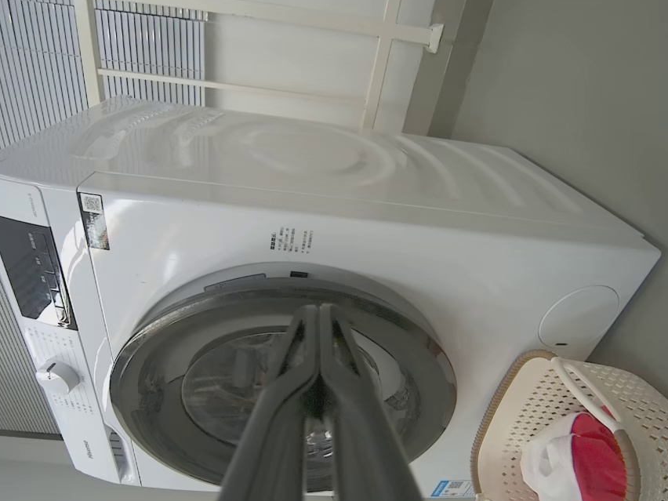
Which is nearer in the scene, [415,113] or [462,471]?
[462,471]

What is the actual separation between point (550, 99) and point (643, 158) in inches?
10.98

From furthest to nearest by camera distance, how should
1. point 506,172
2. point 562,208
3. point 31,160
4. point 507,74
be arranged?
point 507,74
point 506,172
point 562,208
point 31,160

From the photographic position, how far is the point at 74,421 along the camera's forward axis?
22.82 inches

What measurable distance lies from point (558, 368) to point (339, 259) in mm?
295

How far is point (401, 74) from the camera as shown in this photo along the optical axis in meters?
1.381

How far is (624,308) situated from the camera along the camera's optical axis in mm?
564

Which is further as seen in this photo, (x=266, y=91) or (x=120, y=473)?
(x=266, y=91)

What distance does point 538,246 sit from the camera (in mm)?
480

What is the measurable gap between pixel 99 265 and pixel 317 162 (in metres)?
0.329

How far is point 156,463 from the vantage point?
62.9 cm

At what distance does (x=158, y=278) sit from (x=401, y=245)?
29.7 cm

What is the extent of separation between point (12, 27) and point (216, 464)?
1.476m

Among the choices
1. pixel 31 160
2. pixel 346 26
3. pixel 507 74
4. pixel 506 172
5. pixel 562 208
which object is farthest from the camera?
pixel 346 26

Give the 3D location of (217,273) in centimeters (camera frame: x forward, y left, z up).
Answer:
(46.2, 14.2, -2.8)

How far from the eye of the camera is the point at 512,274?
49.8 centimetres

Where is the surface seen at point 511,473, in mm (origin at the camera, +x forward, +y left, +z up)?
(622, -295, -370)

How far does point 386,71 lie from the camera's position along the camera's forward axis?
1.374 metres

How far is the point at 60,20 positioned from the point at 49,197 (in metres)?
1.182

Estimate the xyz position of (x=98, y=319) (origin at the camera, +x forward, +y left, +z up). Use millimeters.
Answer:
(485, 313, -91)

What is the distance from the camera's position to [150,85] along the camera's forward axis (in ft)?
4.354

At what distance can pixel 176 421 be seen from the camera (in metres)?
0.571

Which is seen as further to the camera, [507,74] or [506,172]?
[507,74]
